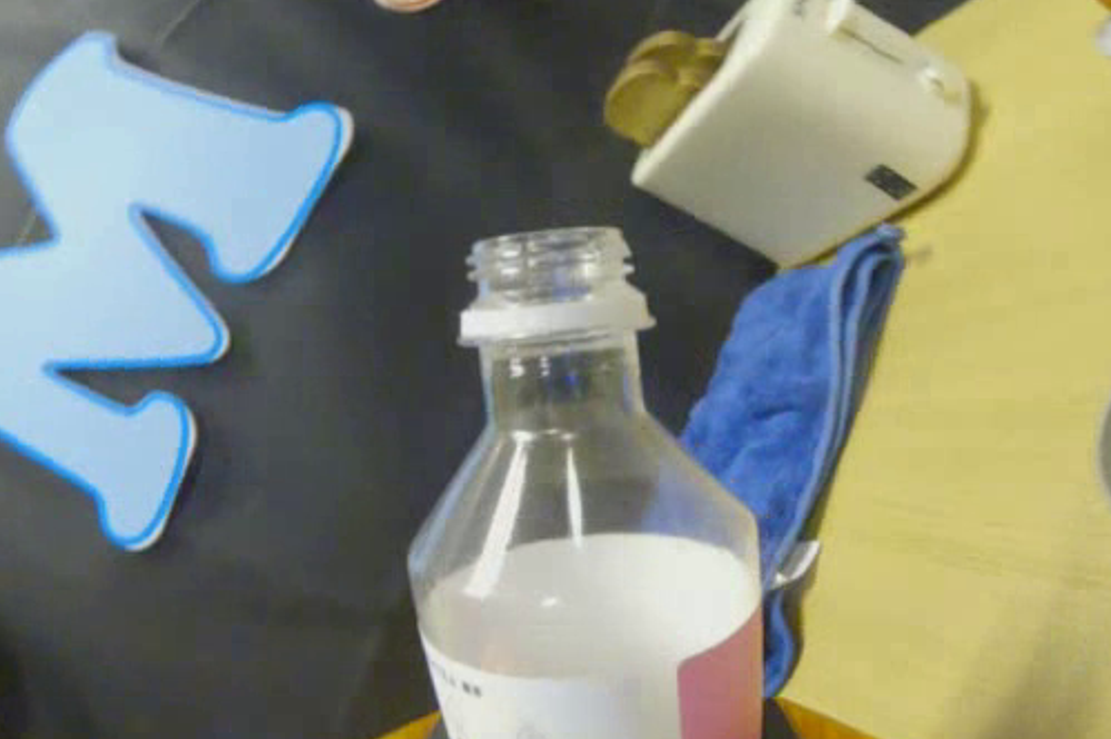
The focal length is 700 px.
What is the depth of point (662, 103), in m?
0.46
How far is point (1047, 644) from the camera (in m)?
0.21
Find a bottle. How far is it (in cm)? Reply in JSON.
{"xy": [582, 553], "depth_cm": 9.5}
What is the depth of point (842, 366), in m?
0.41
